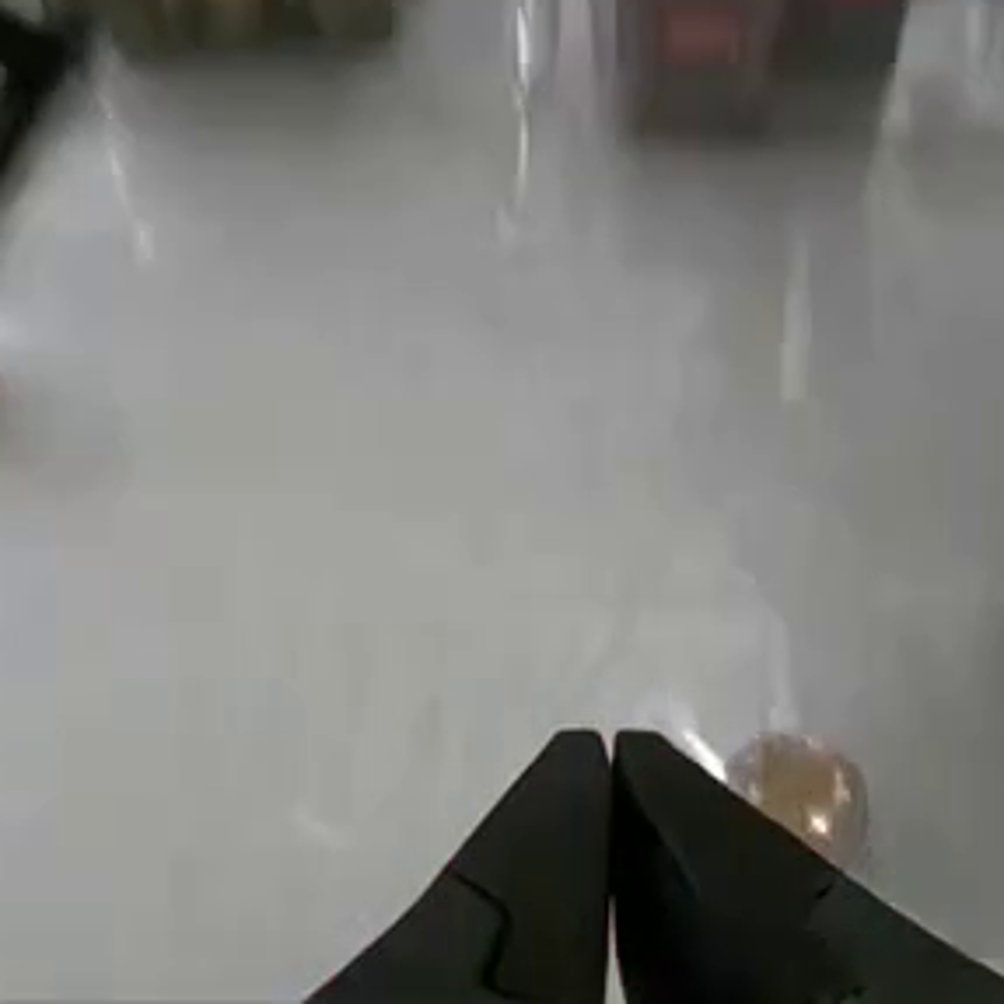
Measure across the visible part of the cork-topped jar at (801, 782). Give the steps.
Actual size ≈ 3.6 cm
Opposite edges: (749, 745), (866, 828)
Size in pixels = √((866 − 749)² + (828 − 745)²) = 143 px
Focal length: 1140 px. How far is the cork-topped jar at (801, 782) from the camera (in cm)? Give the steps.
Distance = focal length × actual size ÷ size in pixels = 1140 × 3.6 ÷ 143 = 28.7 cm
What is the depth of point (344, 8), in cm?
53.9
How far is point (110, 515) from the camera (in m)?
0.421
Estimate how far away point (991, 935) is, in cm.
32.4
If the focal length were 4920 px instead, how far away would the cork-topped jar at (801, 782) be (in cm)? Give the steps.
Distance = focal length × actual size ÷ size in pixels = 4920 × 3.6 ÷ 143 = 123.9 cm
